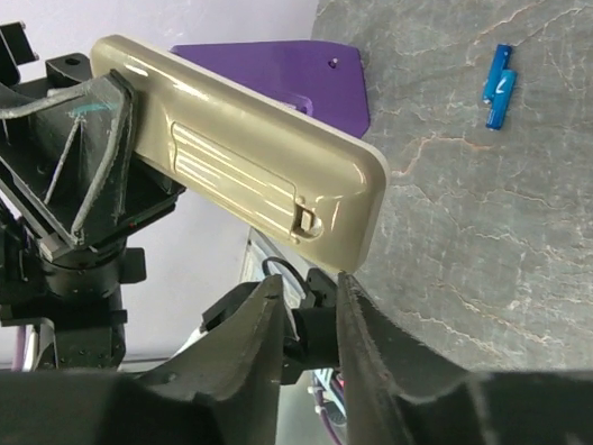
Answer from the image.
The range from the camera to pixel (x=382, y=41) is 49.6 centimeters.
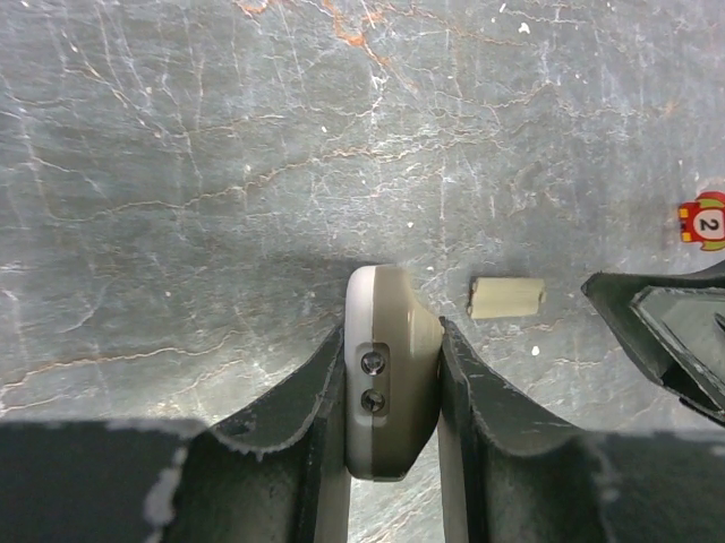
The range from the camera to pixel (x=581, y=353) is 34.8 centimeters.
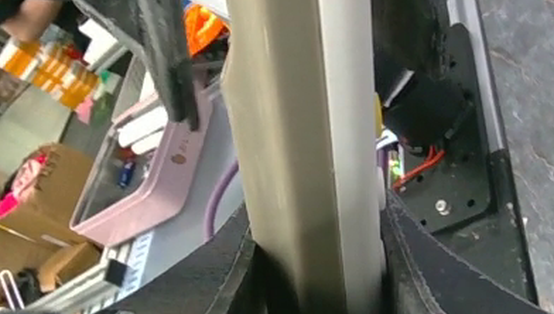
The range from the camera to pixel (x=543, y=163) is 39.2 centimeters.
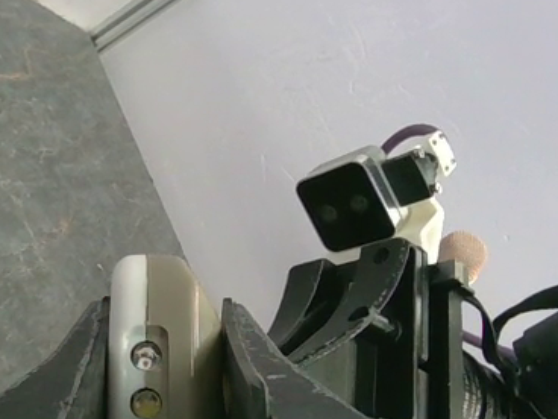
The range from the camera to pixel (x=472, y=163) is 85.5 centimeters.
